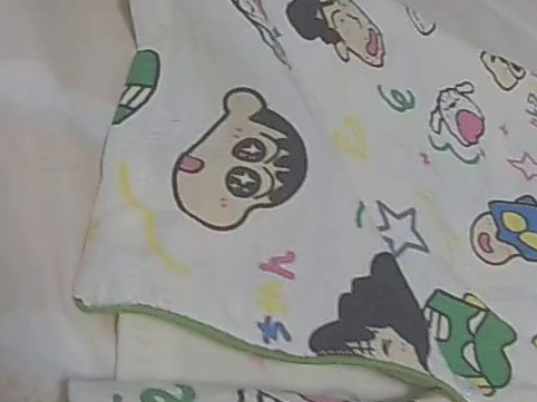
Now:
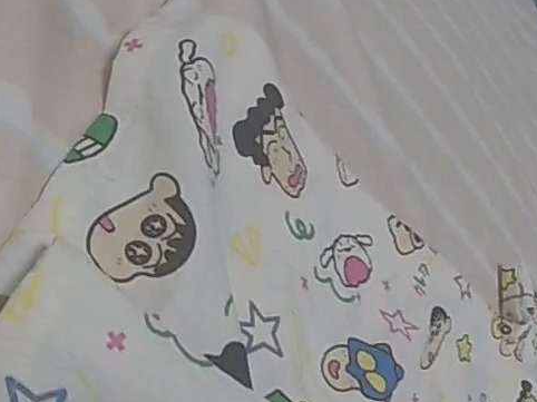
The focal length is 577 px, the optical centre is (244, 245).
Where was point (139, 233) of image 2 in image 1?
[236, 161]
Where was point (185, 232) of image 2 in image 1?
[289, 145]
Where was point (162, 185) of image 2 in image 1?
[239, 103]
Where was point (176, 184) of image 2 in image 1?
[256, 95]
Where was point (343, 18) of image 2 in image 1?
out of view
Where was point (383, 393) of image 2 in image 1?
out of view
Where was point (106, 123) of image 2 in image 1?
[145, 60]
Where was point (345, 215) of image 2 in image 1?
[437, 67]
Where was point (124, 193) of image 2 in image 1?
[196, 128]
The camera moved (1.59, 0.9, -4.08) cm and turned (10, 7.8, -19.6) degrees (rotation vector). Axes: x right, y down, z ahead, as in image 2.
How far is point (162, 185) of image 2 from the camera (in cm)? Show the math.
Match in image 1: (239, 103)
Lens distortion: small
Corrected for the turn = (239, 103) rotated by (-10, -7.8, 19.6) degrees = (193, 197)
Parallax in x = 193 - 162 = 31 px
Pixels from centre = 193 - 244 = -51 px
Depth = (focal length * move right - pixels from centre * move ahead) / parallax = (577 * 1.59 - (-51) * (-4.08)) / 31 = (917.43 - 208.08) / 31 = 709.35 / 31 = 22.9 cm
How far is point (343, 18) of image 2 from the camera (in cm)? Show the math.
Match in image 1: out of view, so can't triangulate
Depth: about 44.7 cm
